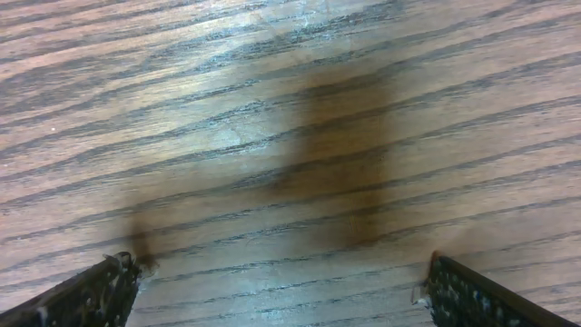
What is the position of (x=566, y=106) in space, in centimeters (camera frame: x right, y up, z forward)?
(8.1, 1.6, 8.5)

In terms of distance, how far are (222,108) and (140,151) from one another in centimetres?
3.0

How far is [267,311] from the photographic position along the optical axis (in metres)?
0.104

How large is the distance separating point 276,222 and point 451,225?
56mm

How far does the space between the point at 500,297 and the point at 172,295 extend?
3.89 inches

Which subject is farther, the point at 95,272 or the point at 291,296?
the point at 291,296

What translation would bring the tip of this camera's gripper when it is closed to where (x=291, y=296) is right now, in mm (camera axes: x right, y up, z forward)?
(2, -12, 8)

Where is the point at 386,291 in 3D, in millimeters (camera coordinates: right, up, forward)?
(34, -44, 100)

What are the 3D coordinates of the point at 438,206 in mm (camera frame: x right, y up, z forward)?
(48, -14, 93)

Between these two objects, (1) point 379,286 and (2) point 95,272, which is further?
(1) point 379,286

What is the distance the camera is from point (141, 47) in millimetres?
86

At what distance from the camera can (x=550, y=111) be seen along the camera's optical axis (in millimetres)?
85

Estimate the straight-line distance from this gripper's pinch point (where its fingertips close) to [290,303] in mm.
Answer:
17

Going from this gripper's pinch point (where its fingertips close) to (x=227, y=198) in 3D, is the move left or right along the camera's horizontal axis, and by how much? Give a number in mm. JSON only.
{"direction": "left", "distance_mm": 19}

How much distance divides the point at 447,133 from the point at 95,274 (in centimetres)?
10.6

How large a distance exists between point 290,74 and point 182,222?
0.059m

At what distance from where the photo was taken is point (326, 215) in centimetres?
9.5

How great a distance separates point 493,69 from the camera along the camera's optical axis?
8.3 cm

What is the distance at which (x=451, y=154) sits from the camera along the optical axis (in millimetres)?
89

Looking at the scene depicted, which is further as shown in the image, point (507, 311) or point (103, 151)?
point (103, 151)

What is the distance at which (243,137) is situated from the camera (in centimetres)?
9.1

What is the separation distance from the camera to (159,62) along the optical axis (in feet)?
0.285

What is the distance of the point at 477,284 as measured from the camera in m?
0.074
